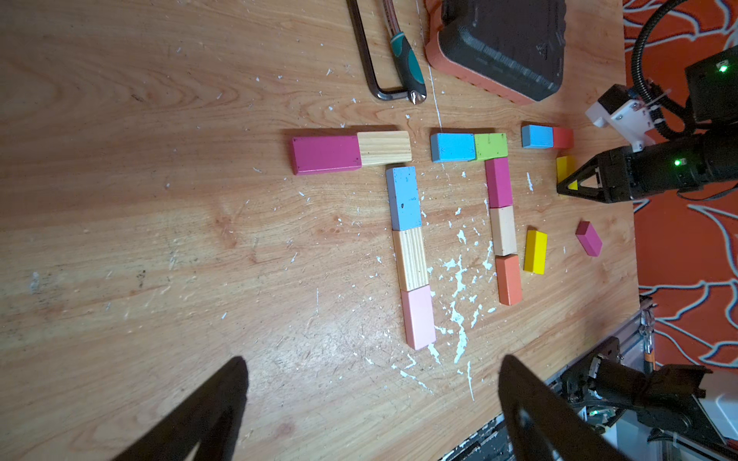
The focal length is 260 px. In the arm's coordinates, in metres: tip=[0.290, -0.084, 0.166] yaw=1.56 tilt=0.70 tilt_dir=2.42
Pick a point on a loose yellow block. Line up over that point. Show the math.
Loose yellow block: at (535, 252)
Spot straight below the gripper: (291, 291)
Offset right in the picture ≈ 0.338 m
Offset up in the picture ≈ 0.021 m
Picture right, in the arm's axes = (cos(yaw), sin(yaw)) = (cos(1.56), sin(1.56)) = (0.011, 1.000)
Picture up, in the arm's axes = (-sin(yaw), cos(yaw)) = (-1.000, 0.011)
Move = offset right * picture right + offset up * picture up = 0.338 * (0.011, 1.000) + 0.021 * (-1.000, 0.011) = (-0.017, 0.338) m
Goal = tip + move = (0.290, -0.084) + (-0.017, 0.338) = (0.273, 0.254) m
Distance to move = sqrt((-0.017)^2 + 0.338^2) = 0.338 m
Lined up before moving (within 0.02 m)? 0.338 >= 0.02, so no
